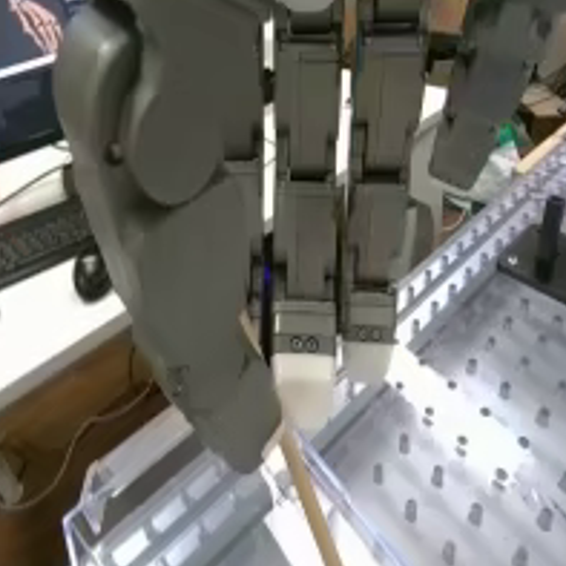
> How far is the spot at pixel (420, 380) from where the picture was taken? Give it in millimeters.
284 millimeters
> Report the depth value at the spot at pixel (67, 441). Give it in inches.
54.2 inches
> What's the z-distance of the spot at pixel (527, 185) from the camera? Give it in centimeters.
44.4 centimeters
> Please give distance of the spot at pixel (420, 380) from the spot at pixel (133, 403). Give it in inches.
53.2 inches
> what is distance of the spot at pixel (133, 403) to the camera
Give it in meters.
1.439 meters
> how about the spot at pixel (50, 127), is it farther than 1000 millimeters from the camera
No
